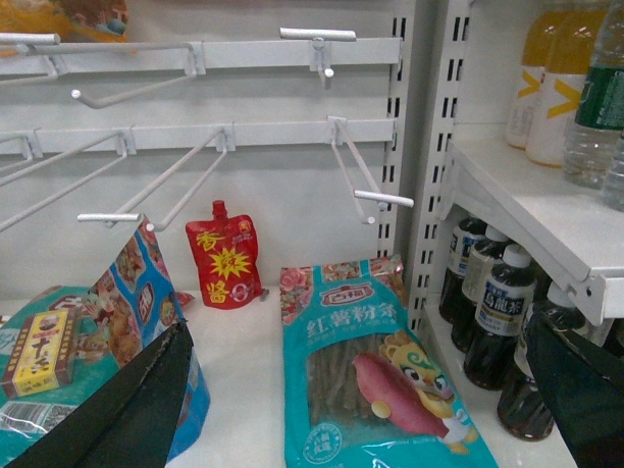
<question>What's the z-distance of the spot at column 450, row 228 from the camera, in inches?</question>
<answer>Roughly 25.8 inches from the viewpoint.</answer>
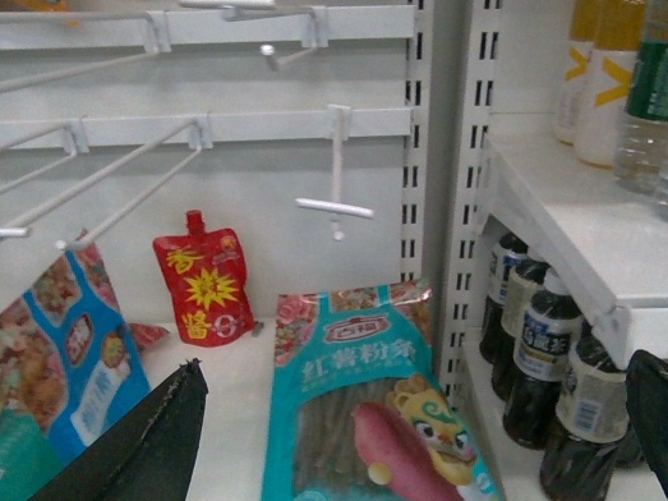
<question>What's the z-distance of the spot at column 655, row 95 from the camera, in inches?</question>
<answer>Roughly 14.6 inches from the viewpoint.</answer>
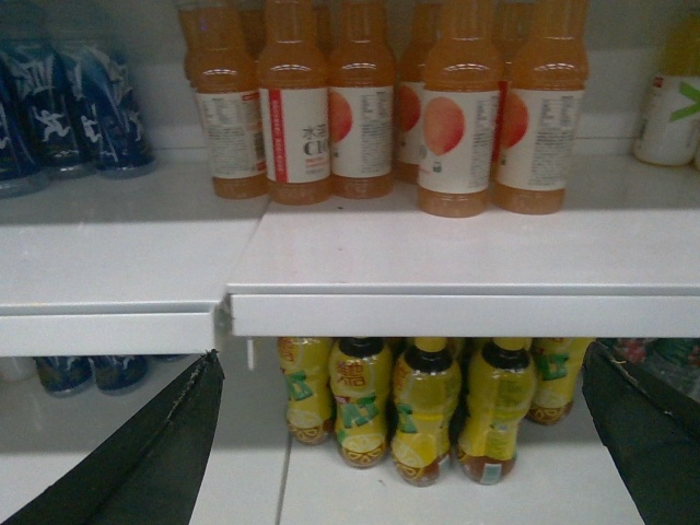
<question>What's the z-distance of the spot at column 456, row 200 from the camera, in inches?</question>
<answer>Roughly 14.9 inches from the viewpoint.</answer>
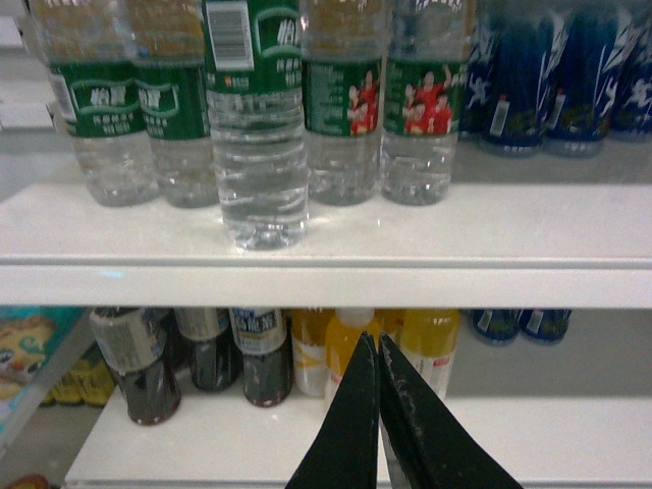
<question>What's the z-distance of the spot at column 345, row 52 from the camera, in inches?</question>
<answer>Roughly 11.4 inches from the viewpoint.</answer>
